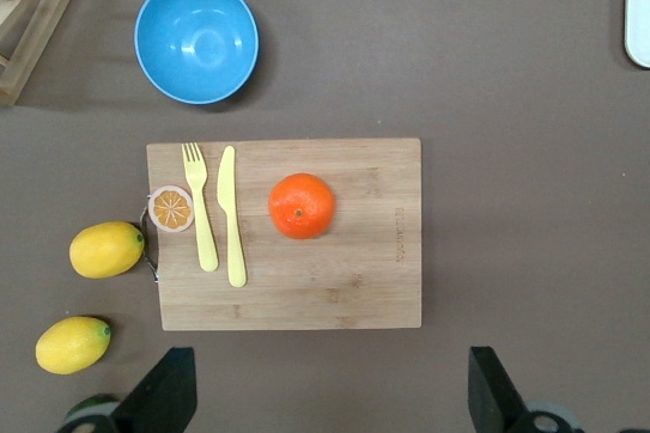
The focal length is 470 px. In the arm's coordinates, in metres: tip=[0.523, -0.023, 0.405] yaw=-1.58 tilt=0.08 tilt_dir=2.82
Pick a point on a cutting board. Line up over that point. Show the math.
Cutting board: at (352, 278)
Where the gripper would land: (362, 179)
Gap right in the picture ~ -0.015 m
Gap up in the picture ~ -0.122 m
Picture right, in the arm's axes = (cos(yaw), sin(yaw)) = (cos(-1.58), sin(-1.58)) = (-0.009, -1.000)
Picture up, in the arm's axes = (-sin(yaw), cos(yaw)) = (1.000, -0.009)
Move = gap right * picture right + gap up * picture up = -0.015 * (-0.009, -1.000) + (-0.122) * (1.000, -0.009) = (-0.122, 0.016) m
Target = tip + move = (0.523, -0.023) + (-0.122, 0.016) = (0.401, -0.007) m
Distance to move = sqrt((-0.122)**2 + 0.016**2) = 0.123 m
Lined up before the move (within 0.02 m)? 0.123 >= 0.02, so no
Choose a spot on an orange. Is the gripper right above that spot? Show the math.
Orange: at (302, 201)
Where the gripper would land: (362, 179)
Gap right in the picture ~ -0.065 m
Gap up in the picture ~ -0.014 m
Picture right, in the arm's axes = (cos(yaw), sin(yaw)) = (cos(-1.58), sin(-1.58)) = (-0.009, -1.000)
Picture up, in the arm's axes = (-sin(yaw), cos(yaw)) = (1.000, -0.009)
Move = gap right * picture right + gap up * picture up = -0.065 * (-0.009, -1.000) + (-0.014) * (1.000, -0.009) = (-0.013, 0.065) m
Target = tip + move = (0.523, -0.023) + (-0.013, 0.065) = (0.510, 0.042) m
Distance to move = sqrt((-0.013)**2 + 0.065**2) = 0.066 m
Lined up (within 0.02 m)? 0.066 >= 0.02, so no
